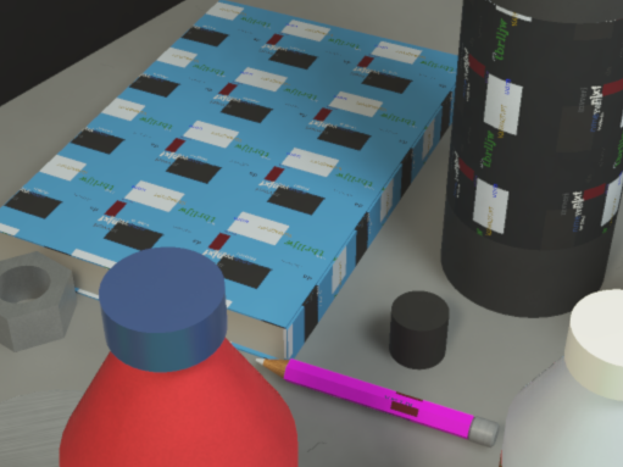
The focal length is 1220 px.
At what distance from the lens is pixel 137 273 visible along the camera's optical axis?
0.292 m

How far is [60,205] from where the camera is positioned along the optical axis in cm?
56.8

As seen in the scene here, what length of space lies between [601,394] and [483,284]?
211mm

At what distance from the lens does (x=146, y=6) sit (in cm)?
113.4

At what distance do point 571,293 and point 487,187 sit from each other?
69mm

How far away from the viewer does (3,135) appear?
2.134ft

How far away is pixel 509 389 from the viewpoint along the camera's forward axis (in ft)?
1.679

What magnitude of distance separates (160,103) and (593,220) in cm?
23.8

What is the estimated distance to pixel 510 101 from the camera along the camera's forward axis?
0.477 metres

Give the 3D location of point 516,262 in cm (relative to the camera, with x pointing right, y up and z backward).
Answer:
(8.8, -1.3, -52.5)

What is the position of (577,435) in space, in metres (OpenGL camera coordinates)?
(0.073, -0.056, -0.340)

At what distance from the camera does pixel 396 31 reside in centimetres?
73.1

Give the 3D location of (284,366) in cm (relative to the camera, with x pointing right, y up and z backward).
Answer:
(-1.1, -5.6, -50.9)

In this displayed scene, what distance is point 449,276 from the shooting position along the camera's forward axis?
561 mm

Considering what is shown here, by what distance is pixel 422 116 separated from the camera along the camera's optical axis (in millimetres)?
622
